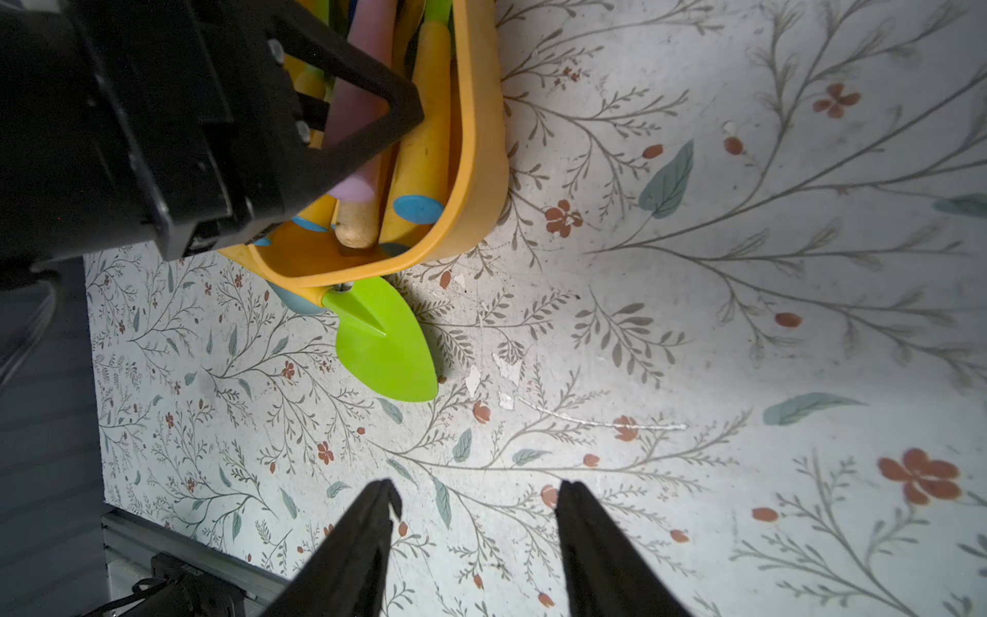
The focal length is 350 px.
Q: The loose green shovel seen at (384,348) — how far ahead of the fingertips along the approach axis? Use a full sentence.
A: Along the gripper's pointing direction, the loose green shovel seen at (384,348) lies ahead of the fingertips by 143 mm.
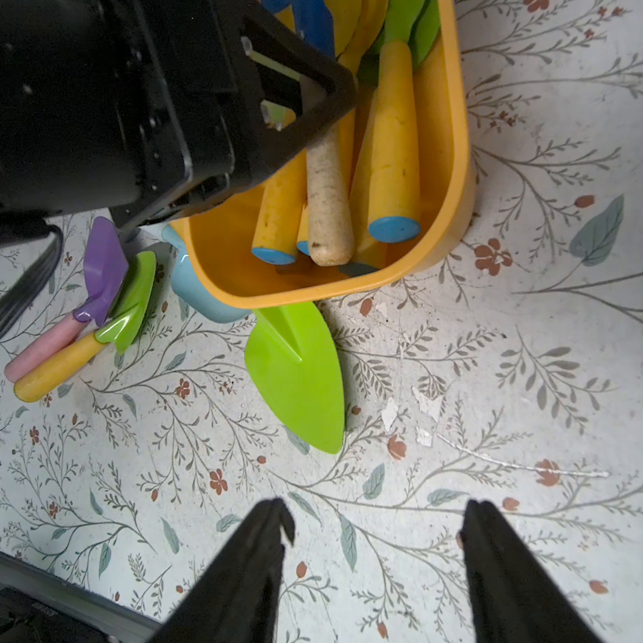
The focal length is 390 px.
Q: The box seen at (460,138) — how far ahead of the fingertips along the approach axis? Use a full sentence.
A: Along the gripper's pointing direction, the box seen at (460,138) lies ahead of the fingertips by 99 mm.
